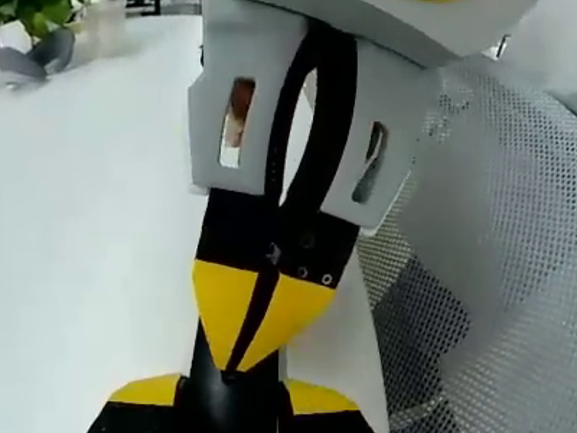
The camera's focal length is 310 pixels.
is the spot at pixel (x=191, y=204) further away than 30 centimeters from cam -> nope
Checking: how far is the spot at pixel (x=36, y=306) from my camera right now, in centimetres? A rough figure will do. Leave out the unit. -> 12
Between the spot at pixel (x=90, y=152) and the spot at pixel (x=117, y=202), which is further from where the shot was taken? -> spot at pixel (x=90, y=152)
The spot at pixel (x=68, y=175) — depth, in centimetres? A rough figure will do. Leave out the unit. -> 20
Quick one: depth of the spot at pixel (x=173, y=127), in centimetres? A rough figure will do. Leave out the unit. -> 29
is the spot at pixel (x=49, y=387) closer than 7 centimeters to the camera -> nope
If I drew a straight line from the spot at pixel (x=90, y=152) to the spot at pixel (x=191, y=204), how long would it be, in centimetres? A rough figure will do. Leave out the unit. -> 12
